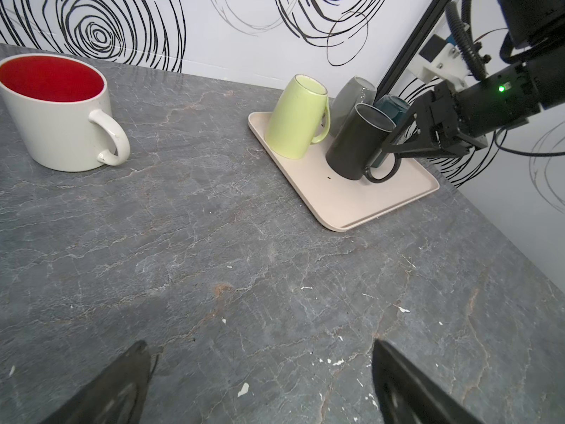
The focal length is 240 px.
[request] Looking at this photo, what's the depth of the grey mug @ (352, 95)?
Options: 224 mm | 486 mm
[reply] 486 mm
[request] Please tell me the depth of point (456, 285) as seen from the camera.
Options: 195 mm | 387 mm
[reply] 387 mm
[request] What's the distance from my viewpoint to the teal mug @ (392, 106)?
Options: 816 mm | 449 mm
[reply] 449 mm
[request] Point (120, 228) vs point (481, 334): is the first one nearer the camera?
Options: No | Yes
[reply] Yes
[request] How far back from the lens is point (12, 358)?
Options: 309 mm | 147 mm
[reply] 147 mm
